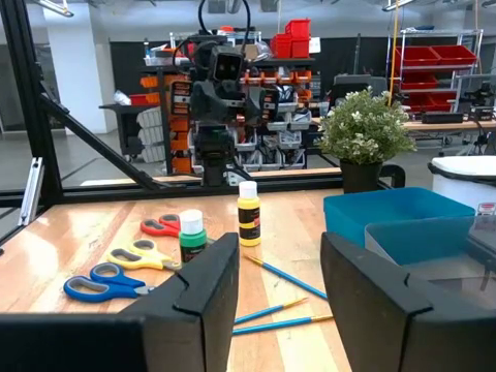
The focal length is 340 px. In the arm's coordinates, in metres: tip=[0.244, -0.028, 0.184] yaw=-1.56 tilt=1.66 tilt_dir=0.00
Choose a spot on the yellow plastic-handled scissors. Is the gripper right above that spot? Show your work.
Yellow plastic-handled scissors: pixel (143, 256)
Where the gripper would land: below the image
Gap right in the image ~ -0.166 m
Gap up in the image ~ 0.346 m
Image right, in the arm's axes = (cos(yaw), sin(yaw)) = (cos(-1.56), sin(-1.56)) = (0.011, -1.000)
Image up, in the arm's axes = (-sin(yaw), cos(yaw)) = (1.000, 0.011)
Move = gap right * image right + gap up * image up = -0.166 * (0.011, -1.000) + 0.346 * (1.000, 0.011) = (0.344, 0.170) m
New position = tip + move = (0.244, -0.028) + (0.344, 0.170) = (0.588, 0.142) m
Distance to move = sqrt(0.344**2 + 0.170**2) = 0.384 m
Lined up (within 0.02 m)? 0.384 >= 0.02, so no
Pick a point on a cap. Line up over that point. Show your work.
Cap: pixel (190, 216)
Where the gripper would land: below the image
Gap right in the image ~ -0.079 m
Gap up in the image ~ 0.271 m
Image right, in the arm's axes = (cos(yaw), sin(yaw)) = (cos(-1.56), sin(-1.56)) = (0.011, -1.000)
Image up, in the arm's axes = (-sin(yaw), cos(yaw)) = (1.000, 0.011)
Move = gap right * image right + gap up * image up = -0.079 * (0.011, -1.000) + 0.271 * (1.000, 0.011) = (0.270, 0.082) m
New position = tip + move = (0.244, -0.028) + (0.270, 0.082) = (0.514, 0.054) m
Distance to move = sqrt(0.270**2 + 0.082**2) = 0.282 m
Lined up to begin with (within 0.02 m)? 0.282 >= 0.02, so no
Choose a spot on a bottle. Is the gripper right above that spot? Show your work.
Bottle: pixel (248, 200)
Where the gripper would land: below the image
Gap right in the image ~ -0.011 m
Gap up in the image ~ 0.377 m
Image right, in the arm's axes = (cos(yaw), sin(yaw)) = (cos(-1.56), sin(-1.56)) = (0.011, -1.000)
Image up, in the arm's axes = (-sin(yaw), cos(yaw)) = (1.000, 0.011)
Move = gap right * image right + gap up * image up = -0.011 * (0.011, -1.000) + 0.377 * (1.000, 0.011) = (0.377, 0.015) m
New position = tip + move = (0.244, -0.028) + (0.377, 0.015) = (0.621, -0.013) m
Distance to move = sqrt(0.377**2 + 0.015**2) = 0.377 m
Lined up (within 0.02 m)? 0.377 >= 0.02, so no
